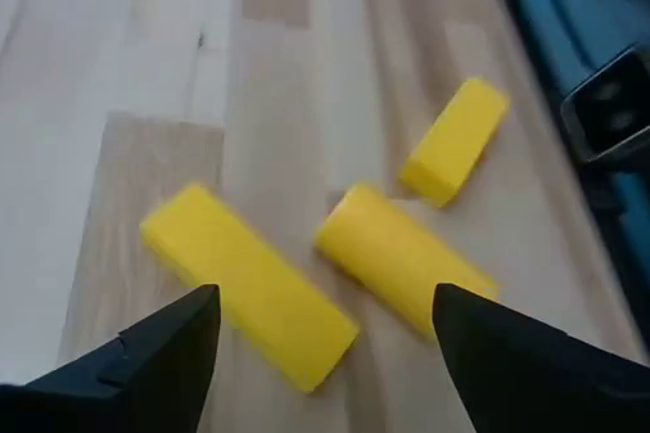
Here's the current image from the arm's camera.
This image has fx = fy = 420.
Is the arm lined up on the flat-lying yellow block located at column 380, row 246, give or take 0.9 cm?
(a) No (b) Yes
a
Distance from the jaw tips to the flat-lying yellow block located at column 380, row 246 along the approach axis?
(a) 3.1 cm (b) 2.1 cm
a
